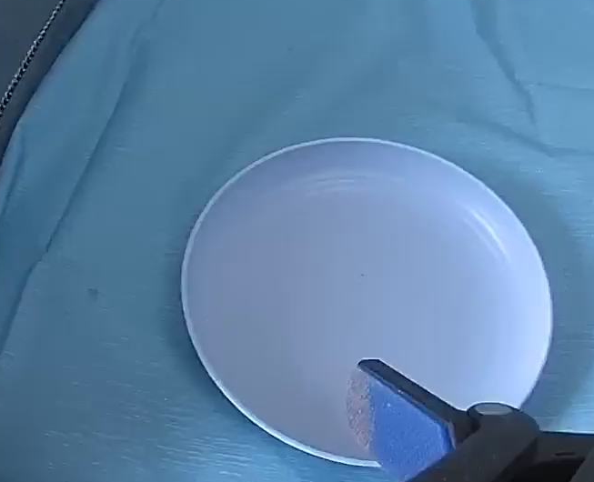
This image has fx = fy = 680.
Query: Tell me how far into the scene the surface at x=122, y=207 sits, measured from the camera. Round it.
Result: I'd estimate 39 centimeters.
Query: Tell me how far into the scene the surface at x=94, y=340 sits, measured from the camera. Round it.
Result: I'd estimate 34 centimeters.
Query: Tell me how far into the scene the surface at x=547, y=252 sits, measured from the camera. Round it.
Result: I'd estimate 40 centimeters.
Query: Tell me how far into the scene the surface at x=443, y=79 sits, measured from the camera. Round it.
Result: I'd estimate 48 centimeters.
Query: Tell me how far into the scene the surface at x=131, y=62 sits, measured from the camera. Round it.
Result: I'd estimate 46 centimeters.
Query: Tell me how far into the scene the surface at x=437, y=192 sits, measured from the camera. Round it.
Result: I'd estimate 40 centimeters.
